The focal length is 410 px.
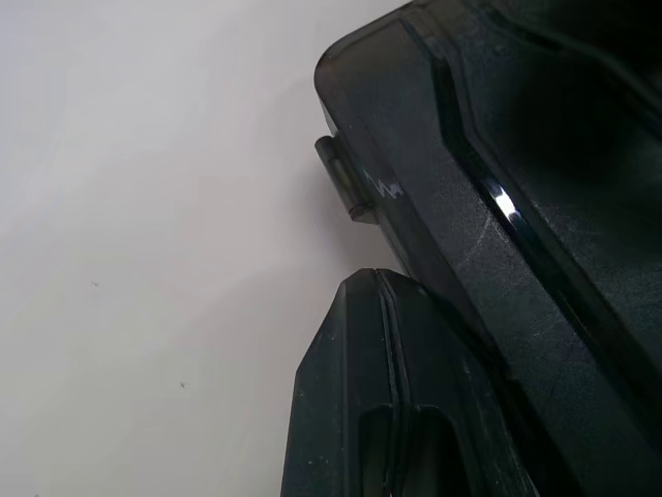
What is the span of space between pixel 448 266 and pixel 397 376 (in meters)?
0.024

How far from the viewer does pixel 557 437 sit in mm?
63

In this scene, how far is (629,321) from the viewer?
0.065 meters

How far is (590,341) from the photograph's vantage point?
0.066 m

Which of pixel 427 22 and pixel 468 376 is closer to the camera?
pixel 468 376

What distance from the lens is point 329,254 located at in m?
0.110

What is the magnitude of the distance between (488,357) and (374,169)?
44mm

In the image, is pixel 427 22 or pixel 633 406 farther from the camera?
pixel 427 22

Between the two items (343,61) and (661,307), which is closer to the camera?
(661,307)

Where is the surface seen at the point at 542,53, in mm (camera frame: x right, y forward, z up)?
(45, 86, 42)

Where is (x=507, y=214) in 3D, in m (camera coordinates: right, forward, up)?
(0.033, 0.075, 0.006)

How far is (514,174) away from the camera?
0.078m

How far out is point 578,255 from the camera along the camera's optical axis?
0.071m

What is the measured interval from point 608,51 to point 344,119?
5.6 centimetres

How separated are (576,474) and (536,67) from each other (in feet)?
0.250

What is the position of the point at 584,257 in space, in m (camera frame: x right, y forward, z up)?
(0.044, 0.070, -0.001)

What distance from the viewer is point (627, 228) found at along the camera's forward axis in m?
0.070

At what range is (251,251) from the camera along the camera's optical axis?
0.114m

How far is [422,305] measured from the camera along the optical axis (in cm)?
7.6

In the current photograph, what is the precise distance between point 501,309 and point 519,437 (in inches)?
0.84

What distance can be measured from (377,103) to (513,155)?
31 mm
